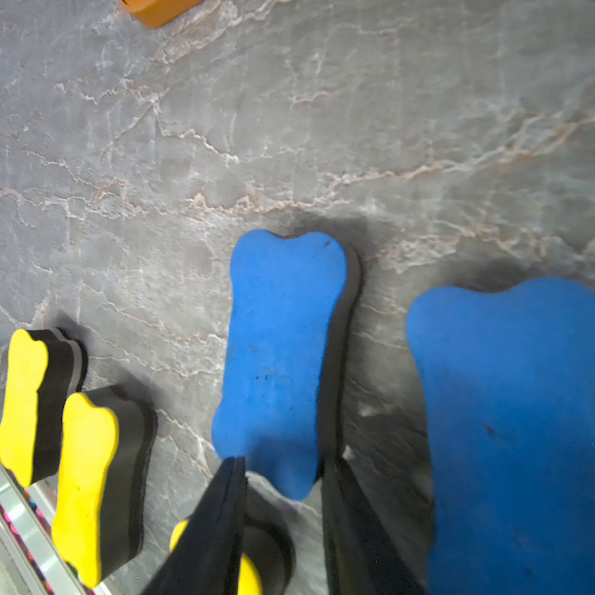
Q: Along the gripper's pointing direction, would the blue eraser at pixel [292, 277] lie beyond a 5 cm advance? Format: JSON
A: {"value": false}
